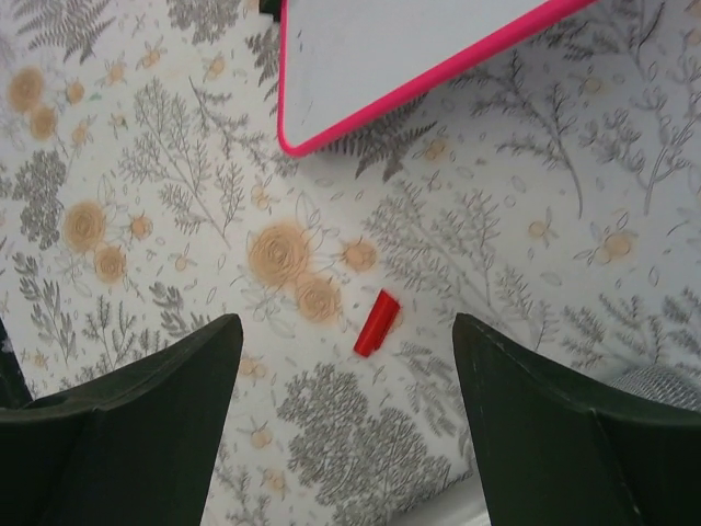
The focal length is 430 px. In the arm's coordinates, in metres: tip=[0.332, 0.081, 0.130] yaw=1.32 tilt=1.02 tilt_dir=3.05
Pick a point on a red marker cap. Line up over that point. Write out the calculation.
Red marker cap: pixel (386, 309)
Spot straight below the gripper: (398, 322)
Gap right in the image ≈ -0.006 m
Gap up in the image ≈ 0.008 m
Image right, in the arm's axes = (cos(yaw), sin(yaw)) = (cos(1.32), sin(1.32)) = (0.248, 0.969)
Image up, in the arm's axes = (-sin(yaw), cos(yaw)) = (-0.969, 0.248)
Move = gap right * image right + gap up * image up = -0.006 * (0.248, 0.969) + 0.008 * (-0.969, 0.248) = (-0.009, -0.004) m
Goal = tip + move = (0.332, 0.081) + (-0.009, -0.004) = (0.323, 0.077) m
Length of the move = sqrt((-0.009)^2 + (-0.004)^2) = 0.010 m
Lined up before the move (within 0.02 m)? 0.010 < 0.02, so yes
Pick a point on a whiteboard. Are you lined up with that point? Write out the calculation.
Whiteboard: pixel (354, 54)
Spot straight below the gripper: (398, 322)
Gap right in the image ≈ -0.009 m
Gap up in the image ≈ 0.132 m
Image right, in the arm's axes = (cos(yaw), sin(yaw)) = (cos(1.32), sin(1.32)) = (0.248, 0.969)
Image up, in the arm's axes = (-sin(yaw), cos(yaw)) = (-0.969, 0.248)
Move = gap right * image right + gap up * image up = -0.009 * (0.248, 0.969) + 0.132 * (-0.969, 0.248) = (-0.130, 0.024) m
Goal = tip + move = (0.332, 0.081) + (-0.130, 0.024) = (0.202, 0.105) m
Length of the move = sqrt((-0.130)^2 + 0.024^2) = 0.132 m
Lined up (within 0.02 m)? 0.132 >= 0.02, so no
